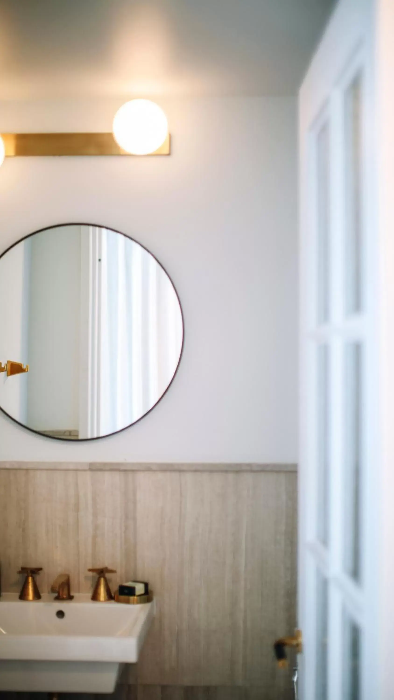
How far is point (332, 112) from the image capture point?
3.97ft

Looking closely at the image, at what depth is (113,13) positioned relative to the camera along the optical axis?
1769mm

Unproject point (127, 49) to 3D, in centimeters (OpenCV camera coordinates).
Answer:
(-22, -94, 195)

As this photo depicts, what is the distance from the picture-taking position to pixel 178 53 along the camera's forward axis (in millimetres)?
1977

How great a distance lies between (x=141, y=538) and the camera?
2.20 metres

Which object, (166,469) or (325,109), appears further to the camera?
(166,469)

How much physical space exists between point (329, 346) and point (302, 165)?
0.48 m

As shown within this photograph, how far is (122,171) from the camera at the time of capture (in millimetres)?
2271

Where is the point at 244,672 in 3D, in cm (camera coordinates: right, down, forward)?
(16, 112, 216)

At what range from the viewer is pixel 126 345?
2217 millimetres

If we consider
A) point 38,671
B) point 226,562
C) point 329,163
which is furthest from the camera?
point 226,562

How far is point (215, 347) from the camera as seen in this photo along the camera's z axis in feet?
7.32

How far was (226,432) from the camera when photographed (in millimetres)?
2211

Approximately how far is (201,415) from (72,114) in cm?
121

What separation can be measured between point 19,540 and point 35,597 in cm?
21

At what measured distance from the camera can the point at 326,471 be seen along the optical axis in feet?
4.10

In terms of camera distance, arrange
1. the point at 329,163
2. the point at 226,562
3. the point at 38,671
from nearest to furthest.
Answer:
the point at 329,163
the point at 38,671
the point at 226,562

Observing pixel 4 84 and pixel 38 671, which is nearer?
pixel 38 671

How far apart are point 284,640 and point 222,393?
1.00 m

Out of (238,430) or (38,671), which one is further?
(238,430)

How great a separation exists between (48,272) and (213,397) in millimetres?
751

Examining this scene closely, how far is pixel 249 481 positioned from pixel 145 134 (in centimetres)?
124

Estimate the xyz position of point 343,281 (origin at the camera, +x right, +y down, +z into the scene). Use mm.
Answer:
(275, -128, 1166)
